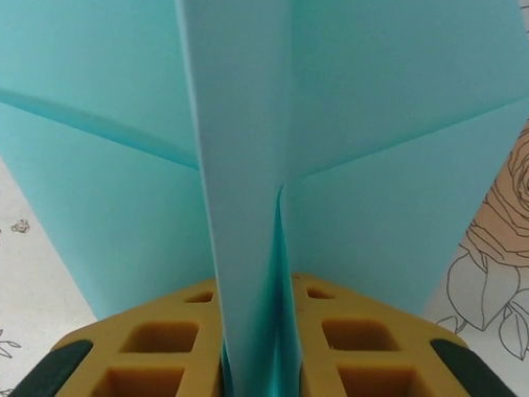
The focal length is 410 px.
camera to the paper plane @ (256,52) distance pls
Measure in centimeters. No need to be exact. 7 centimeters, roughly.
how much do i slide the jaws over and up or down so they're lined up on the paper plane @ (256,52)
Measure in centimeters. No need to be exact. 0 centimeters to the left and 6 centimeters up should do it.
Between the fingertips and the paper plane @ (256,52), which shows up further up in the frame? In the frame, the paper plane @ (256,52) appears further up.
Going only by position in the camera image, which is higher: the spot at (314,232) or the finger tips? In the camera image, the spot at (314,232) appears higher than the finger tips.
